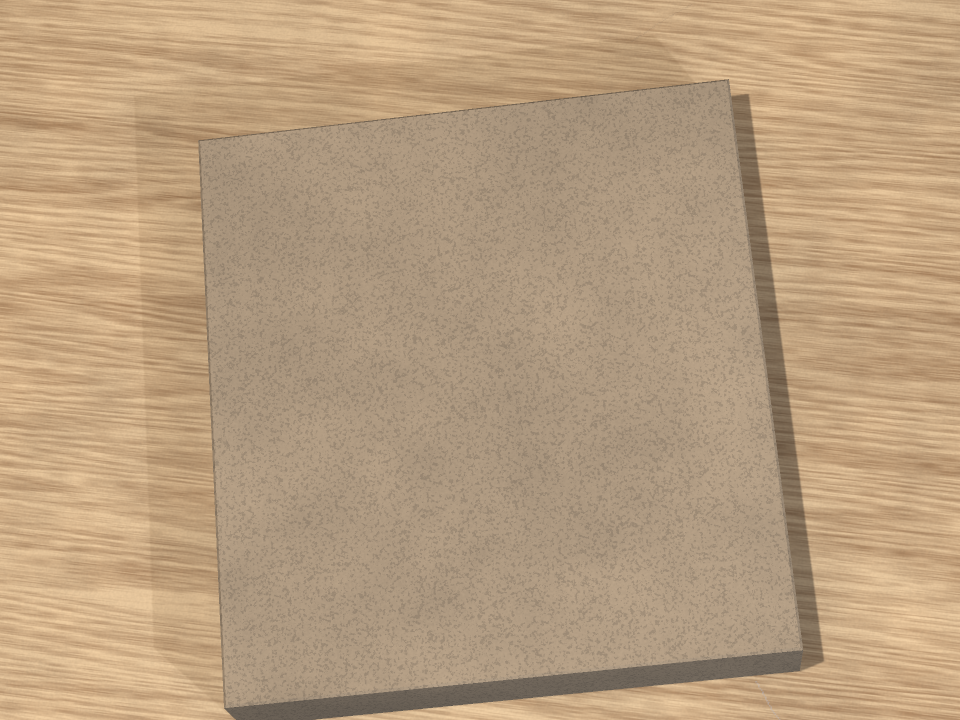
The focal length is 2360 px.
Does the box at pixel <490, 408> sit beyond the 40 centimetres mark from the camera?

Yep

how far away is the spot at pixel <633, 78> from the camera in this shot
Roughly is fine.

80 centimetres

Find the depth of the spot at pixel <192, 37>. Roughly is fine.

83 centimetres

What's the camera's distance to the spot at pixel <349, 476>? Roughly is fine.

73 centimetres

